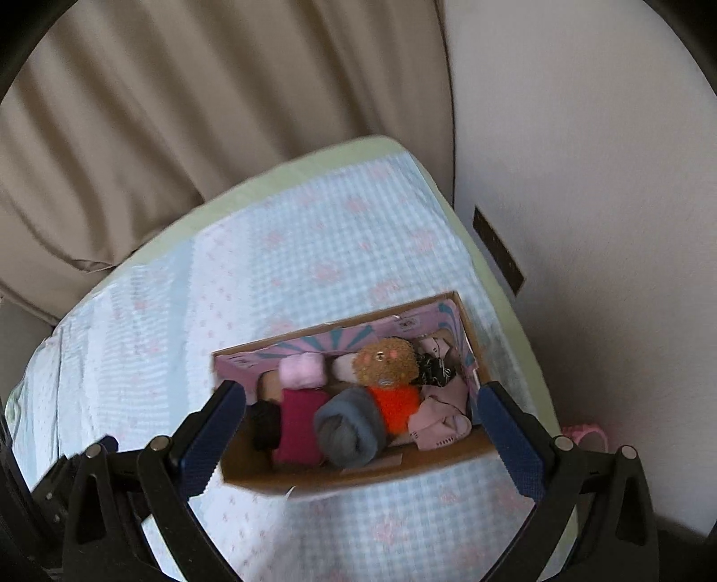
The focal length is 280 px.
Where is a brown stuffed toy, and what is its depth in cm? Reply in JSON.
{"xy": [384, 366], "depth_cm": 29.3}
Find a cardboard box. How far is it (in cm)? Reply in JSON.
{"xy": [247, 467], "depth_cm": 28.8}
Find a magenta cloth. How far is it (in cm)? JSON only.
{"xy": [300, 405], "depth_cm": 31.8}
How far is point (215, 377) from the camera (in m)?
0.307
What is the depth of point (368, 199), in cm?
49.7
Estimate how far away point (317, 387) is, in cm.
33.1
